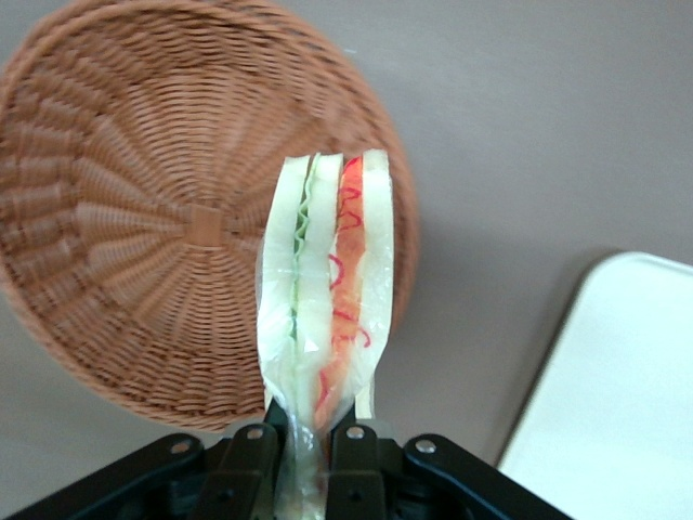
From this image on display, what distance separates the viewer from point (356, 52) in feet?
0.929

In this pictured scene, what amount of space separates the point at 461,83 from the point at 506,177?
2.80 inches

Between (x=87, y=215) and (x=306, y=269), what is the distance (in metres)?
0.249

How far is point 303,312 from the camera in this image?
0.145 m

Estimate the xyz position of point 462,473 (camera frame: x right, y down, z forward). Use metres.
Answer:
(0.027, 0.049, 0.098)

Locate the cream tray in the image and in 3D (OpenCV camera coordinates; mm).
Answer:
(617, 401), at (213, 108, 332)

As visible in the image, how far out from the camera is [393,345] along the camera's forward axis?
0.338 meters

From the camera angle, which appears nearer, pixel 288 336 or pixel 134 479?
pixel 134 479

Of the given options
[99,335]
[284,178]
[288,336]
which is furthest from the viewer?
[99,335]

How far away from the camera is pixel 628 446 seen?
0.341m

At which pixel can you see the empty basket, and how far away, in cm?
[140,206], 30.7 cm

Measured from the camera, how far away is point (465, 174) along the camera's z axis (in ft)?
0.979

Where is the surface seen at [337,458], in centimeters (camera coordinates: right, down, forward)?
(-0.3, 4.9, 10.5)

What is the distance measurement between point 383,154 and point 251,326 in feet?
0.658

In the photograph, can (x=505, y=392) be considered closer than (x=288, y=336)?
No

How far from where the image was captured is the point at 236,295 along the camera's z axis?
1.057 feet

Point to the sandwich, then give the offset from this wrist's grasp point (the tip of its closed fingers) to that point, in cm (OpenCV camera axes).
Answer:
(325,294), offset (0.4, -4.2, -1.6)

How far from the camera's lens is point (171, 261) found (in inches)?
12.55

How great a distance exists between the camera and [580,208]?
298 mm

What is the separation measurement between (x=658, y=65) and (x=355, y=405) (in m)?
0.297
